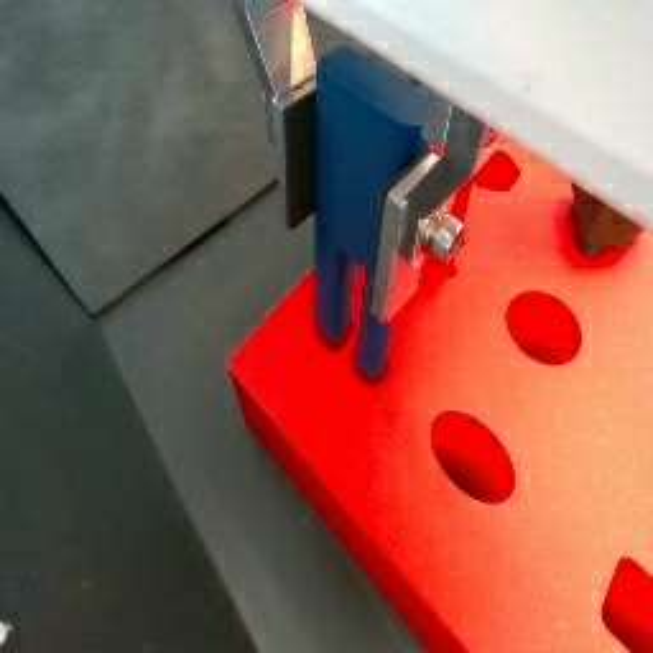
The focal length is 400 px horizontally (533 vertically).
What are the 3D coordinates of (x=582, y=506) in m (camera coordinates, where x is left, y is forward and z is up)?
(-0.105, 0.158, -0.053)

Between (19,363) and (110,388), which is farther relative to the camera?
(110,388)

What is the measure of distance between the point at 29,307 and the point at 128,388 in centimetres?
6.7

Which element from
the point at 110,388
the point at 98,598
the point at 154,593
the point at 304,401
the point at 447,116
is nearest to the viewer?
the point at 447,116

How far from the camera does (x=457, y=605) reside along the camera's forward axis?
5.69 inches

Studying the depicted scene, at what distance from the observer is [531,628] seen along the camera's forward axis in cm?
14.0

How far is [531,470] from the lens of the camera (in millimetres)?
165

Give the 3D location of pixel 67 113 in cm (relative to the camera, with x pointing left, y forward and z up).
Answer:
(16.7, 26.3, 10.8)

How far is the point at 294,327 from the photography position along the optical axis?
0.21 metres

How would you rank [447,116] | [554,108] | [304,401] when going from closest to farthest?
[554,108] < [447,116] < [304,401]

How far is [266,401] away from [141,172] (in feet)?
0.59

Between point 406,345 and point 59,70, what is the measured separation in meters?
0.26

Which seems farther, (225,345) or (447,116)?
(225,345)

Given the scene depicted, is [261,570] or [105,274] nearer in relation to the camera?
[261,570]

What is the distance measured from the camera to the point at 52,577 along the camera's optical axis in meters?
0.12

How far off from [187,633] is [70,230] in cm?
21.3

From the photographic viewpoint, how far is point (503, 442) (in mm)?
172

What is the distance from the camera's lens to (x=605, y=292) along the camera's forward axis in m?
0.20

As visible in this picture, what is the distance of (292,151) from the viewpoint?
139 millimetres

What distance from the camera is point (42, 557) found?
0.387ft

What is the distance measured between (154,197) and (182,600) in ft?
0.69

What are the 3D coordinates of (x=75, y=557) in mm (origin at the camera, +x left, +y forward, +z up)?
(79, 129, -56)

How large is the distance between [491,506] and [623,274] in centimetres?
12.9
